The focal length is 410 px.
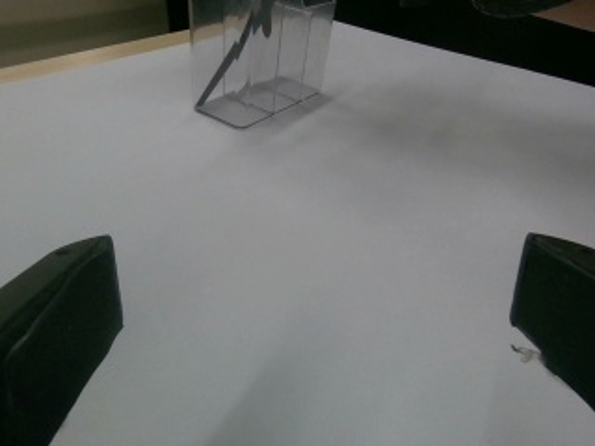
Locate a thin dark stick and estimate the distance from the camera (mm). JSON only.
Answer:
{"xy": [222, 69], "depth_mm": 314}

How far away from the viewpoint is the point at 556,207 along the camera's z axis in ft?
0.984

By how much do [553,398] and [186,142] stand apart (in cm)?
27.3

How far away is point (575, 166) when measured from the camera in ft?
1.161

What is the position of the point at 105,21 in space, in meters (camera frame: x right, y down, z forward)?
(-0.718, -0.752, 1.457)

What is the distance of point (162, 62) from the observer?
433 mm

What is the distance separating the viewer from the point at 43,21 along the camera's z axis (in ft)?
4.257

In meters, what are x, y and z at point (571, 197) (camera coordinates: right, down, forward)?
(0.206, -0.019, 0.314)

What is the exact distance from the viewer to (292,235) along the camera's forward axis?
0.240 metres

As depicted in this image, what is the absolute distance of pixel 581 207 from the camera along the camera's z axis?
304mm

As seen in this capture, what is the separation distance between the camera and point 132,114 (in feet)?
1.095

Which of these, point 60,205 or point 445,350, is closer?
point 445,350

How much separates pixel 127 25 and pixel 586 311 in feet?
5.917

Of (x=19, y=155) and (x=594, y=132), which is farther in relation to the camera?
(x=594, y=132)

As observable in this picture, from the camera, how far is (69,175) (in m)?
0.257

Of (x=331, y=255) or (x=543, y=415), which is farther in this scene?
(x=331, y=255)

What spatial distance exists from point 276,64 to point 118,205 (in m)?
0.174

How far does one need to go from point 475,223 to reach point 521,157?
128mm
